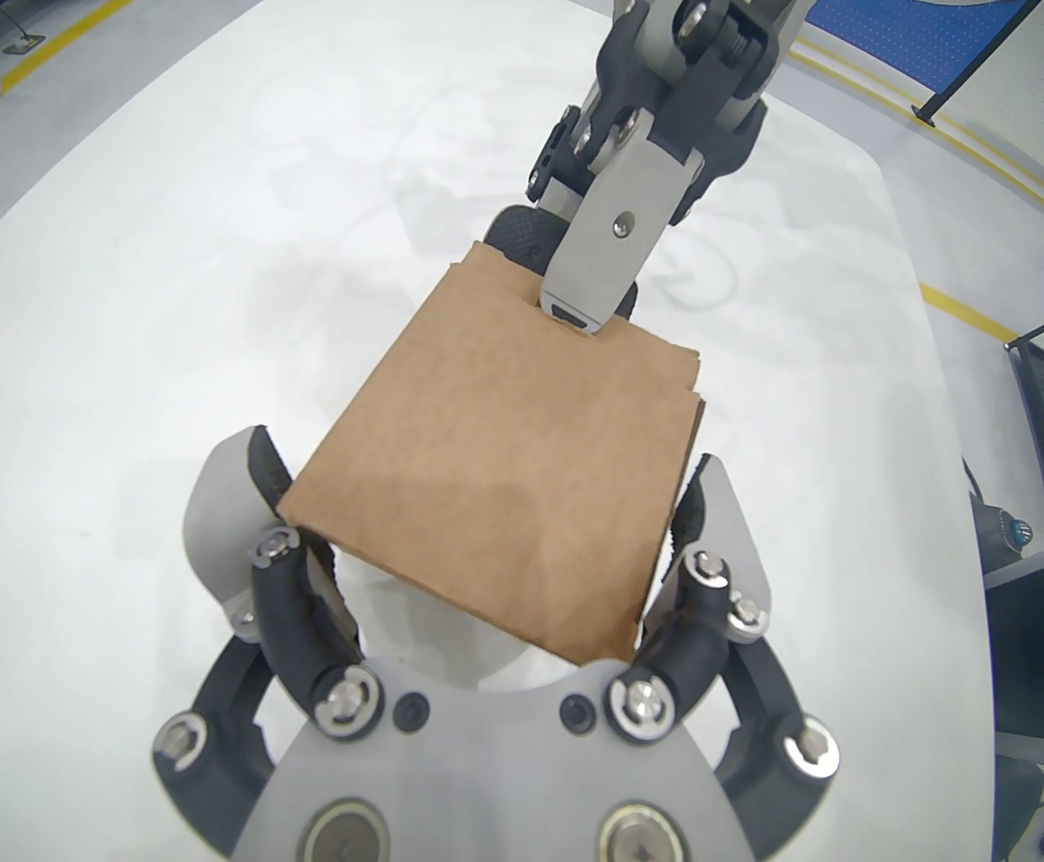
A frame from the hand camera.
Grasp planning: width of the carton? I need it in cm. 8.1
